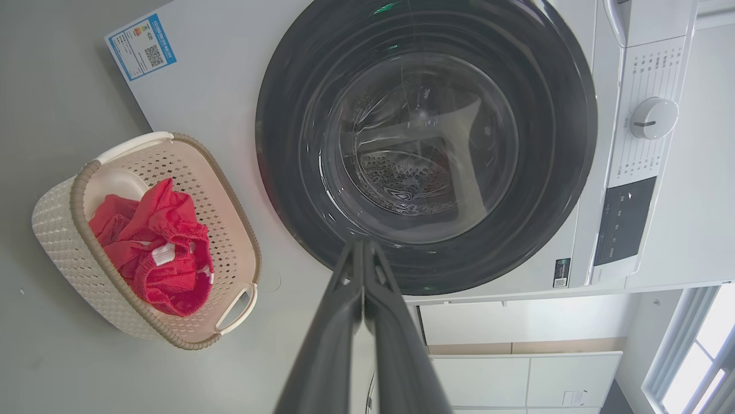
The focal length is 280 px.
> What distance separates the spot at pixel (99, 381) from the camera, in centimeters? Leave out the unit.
36.2
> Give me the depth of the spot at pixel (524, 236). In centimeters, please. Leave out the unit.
40.0
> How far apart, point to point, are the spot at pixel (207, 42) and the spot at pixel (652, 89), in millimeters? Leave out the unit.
541
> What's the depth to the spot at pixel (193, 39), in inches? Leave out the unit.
14.8
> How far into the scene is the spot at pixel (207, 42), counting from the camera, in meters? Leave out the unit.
0.376
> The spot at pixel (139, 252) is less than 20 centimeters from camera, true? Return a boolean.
false
